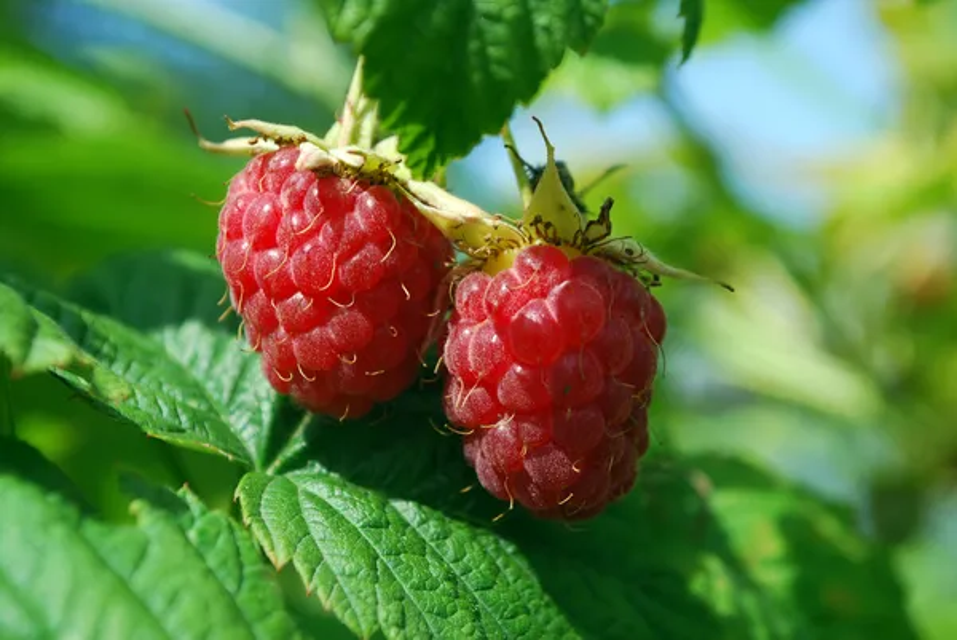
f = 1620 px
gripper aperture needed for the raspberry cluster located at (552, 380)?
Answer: 1.6 centimeters.
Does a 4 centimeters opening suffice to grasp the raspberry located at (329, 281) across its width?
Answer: Yes.
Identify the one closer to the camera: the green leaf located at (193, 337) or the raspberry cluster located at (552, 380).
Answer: The raspberry cluster.
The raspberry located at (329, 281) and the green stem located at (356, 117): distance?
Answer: 1.4 centimeters.
